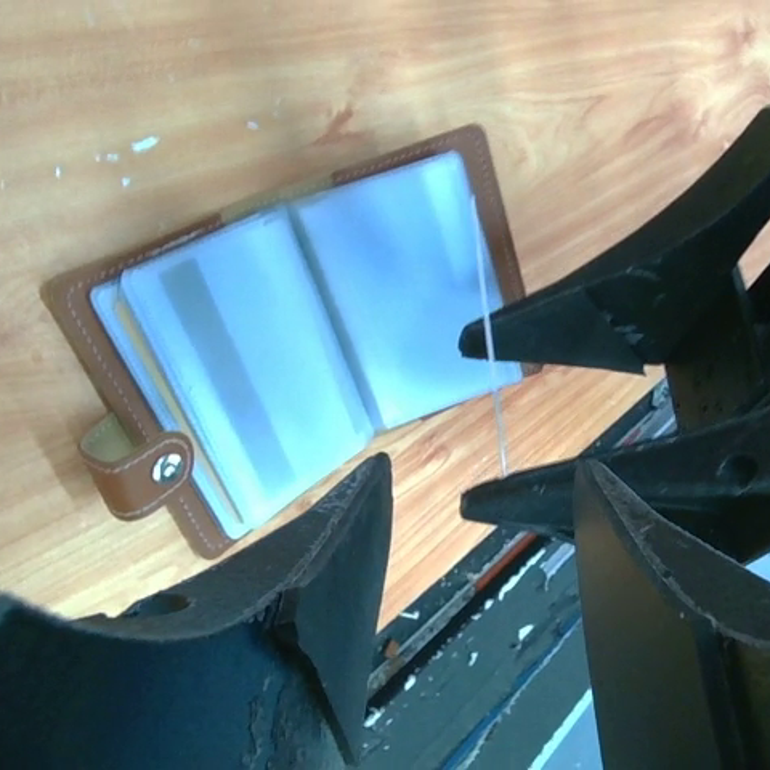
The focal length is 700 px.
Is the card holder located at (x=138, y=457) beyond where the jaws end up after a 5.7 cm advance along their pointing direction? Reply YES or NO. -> NO
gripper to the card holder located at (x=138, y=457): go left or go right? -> I'm going with left.
